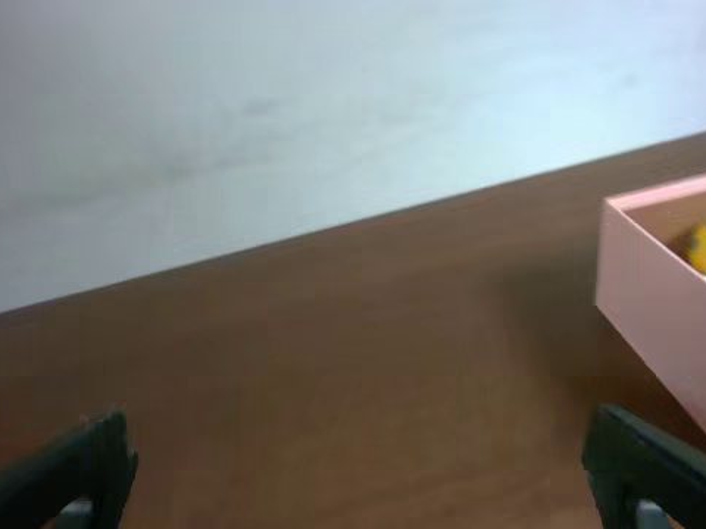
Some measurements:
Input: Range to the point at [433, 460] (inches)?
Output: 12.9 inches.
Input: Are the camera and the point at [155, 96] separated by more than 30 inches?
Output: No.
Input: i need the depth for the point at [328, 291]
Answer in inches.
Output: 20.5 inches.
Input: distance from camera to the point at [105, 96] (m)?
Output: 0.527 meters.
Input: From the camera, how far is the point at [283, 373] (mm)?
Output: 432 millimeters.
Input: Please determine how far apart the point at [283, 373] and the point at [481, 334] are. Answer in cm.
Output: 18.0 centimeters.
